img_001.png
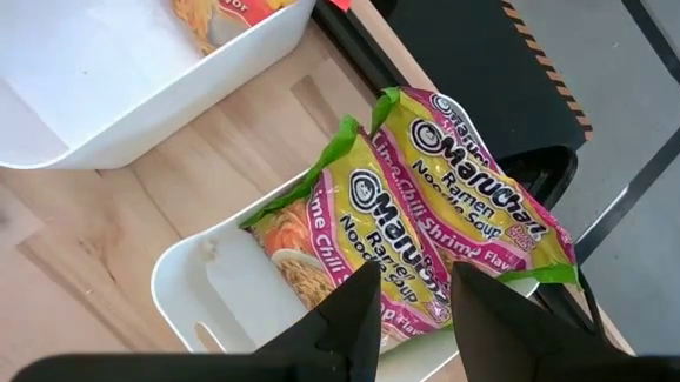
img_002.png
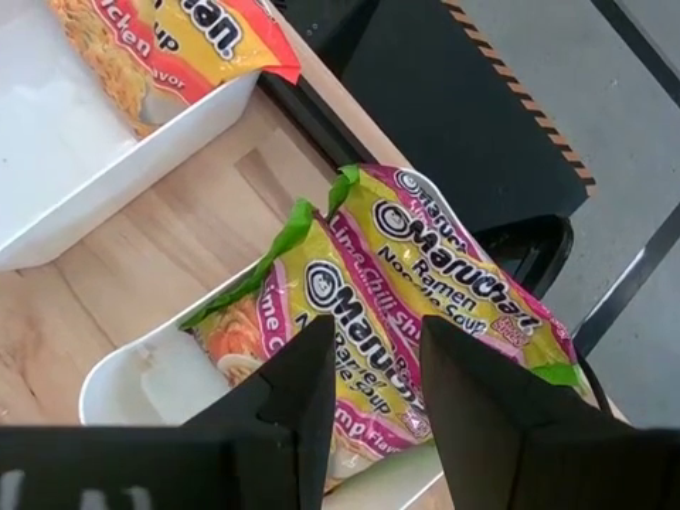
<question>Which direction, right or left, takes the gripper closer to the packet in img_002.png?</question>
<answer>left</answer>
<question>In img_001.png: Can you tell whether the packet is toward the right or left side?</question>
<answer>right</answer>
